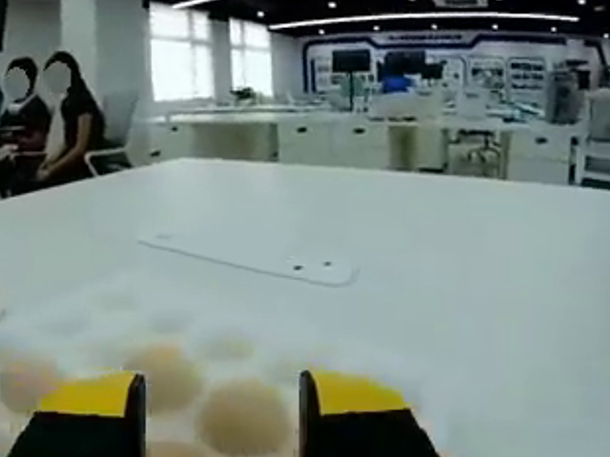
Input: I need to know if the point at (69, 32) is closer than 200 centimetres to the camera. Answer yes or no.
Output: no
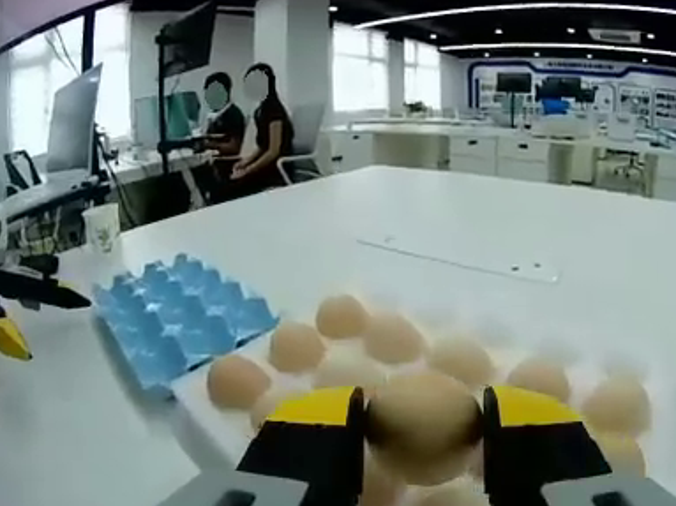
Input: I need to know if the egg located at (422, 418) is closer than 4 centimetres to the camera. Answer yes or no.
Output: no
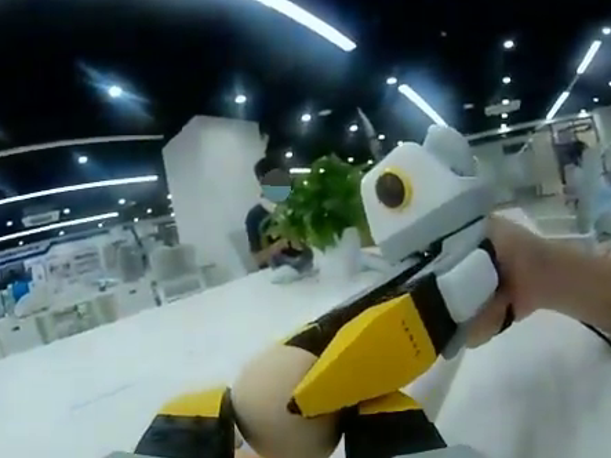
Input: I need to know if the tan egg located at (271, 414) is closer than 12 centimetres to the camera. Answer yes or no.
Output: yes
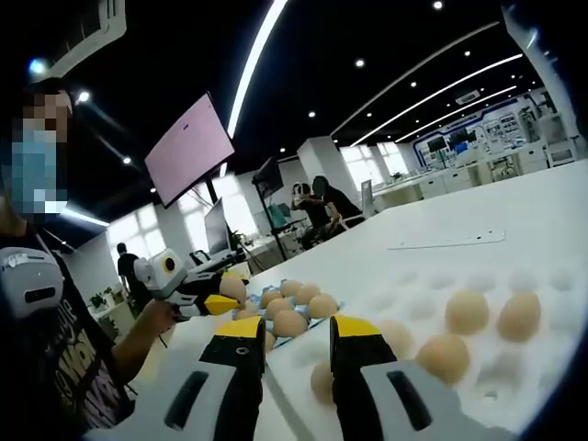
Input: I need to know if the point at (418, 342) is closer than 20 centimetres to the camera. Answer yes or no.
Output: yes
